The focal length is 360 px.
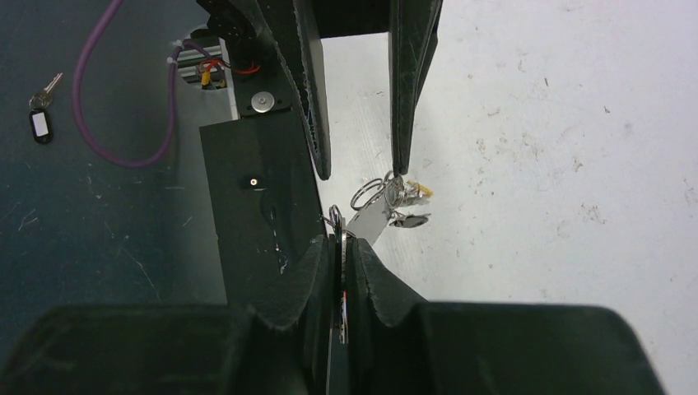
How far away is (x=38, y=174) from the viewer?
1.461 ft

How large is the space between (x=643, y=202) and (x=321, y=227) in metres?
0.435

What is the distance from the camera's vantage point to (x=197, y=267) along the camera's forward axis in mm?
434

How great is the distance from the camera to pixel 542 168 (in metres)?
0.478

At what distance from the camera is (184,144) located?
1.508 feet

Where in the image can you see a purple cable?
(95, 148)

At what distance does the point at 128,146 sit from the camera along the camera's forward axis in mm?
456

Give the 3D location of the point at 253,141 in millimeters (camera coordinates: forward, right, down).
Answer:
(461, -119, -72)

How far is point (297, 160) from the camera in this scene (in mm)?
461

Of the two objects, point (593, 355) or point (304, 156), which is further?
point (304, 156)

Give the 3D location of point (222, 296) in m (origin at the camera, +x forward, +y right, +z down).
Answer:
(0.429, -0.149, 0.120)

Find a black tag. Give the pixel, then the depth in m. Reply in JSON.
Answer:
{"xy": [39, 115], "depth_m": 0.455}

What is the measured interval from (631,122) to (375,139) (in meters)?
0.365

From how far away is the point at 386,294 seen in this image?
0.082 m

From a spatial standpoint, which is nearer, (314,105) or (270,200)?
(314,105)

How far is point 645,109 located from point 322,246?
1.943ft

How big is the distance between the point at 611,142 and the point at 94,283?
0.699 metres

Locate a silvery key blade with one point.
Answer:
(368, 222)

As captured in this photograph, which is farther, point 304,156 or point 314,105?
point 304,156

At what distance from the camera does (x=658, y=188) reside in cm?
48.1
